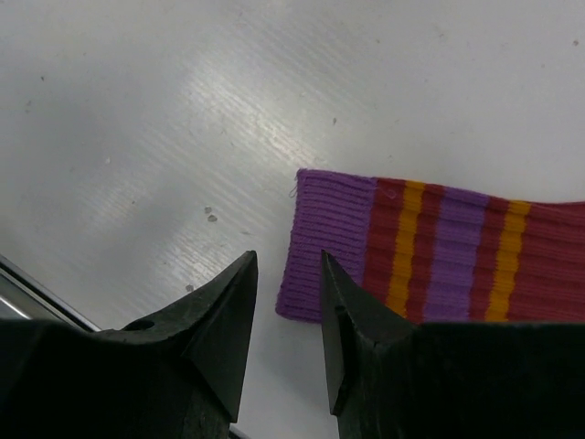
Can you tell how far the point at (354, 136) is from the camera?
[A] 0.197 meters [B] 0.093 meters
[A] 0.197 meters
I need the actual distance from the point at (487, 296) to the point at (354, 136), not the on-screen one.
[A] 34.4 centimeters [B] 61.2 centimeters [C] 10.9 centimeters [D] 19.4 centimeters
[C] 10.9 centimeters
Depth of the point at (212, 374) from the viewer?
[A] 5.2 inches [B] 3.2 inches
[B] 3.2 inches
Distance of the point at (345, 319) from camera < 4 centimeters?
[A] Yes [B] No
[B] No
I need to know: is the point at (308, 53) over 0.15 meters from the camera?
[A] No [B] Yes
[B] Yes
